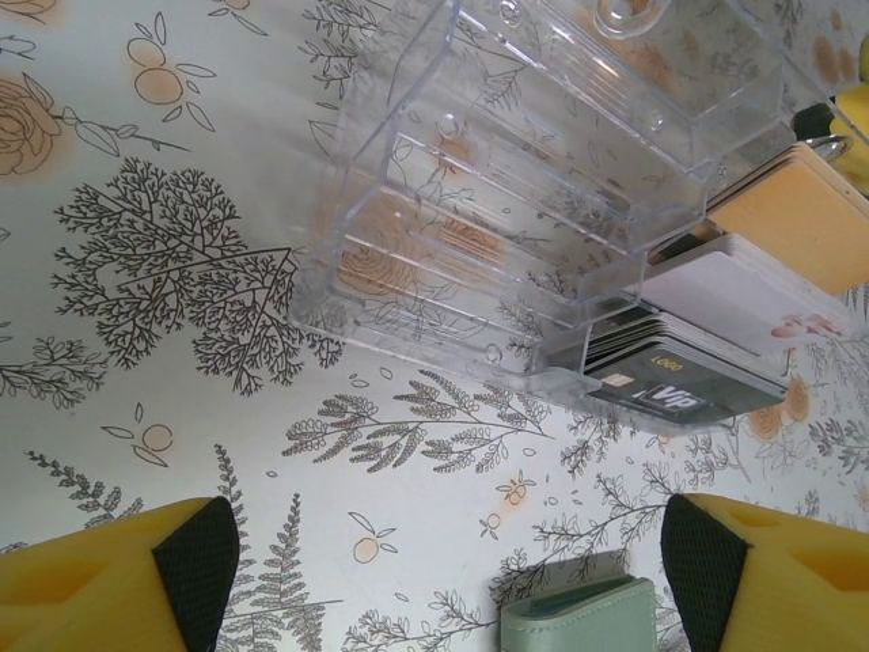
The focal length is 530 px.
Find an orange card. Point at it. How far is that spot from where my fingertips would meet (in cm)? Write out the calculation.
Where the fingertips would meet: at (449, 520), depth ~ 9.4 cm
Orange card: at (794, 219), depth ~ 17.4 cm
Ahead = object depth - fingertip depth = 17.4 - 9.4 = 8.0 cm
Right of the fingertips ~ 11.6 cm
Down from the fingertips ~ -7.0 cm
Distance = sqrt(ahead**2 + right**2 + down**2) = sqrt(8.0**2 + 11.6**2 + (-7.0)**2) = 15.7 cm
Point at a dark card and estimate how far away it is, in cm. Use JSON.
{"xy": [679, 389], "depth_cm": 21.0}
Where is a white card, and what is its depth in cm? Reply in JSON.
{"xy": [740, 292], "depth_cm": 18.1}
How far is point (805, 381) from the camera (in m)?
0.341
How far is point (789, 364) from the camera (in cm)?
33.3
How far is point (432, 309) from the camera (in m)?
0.196
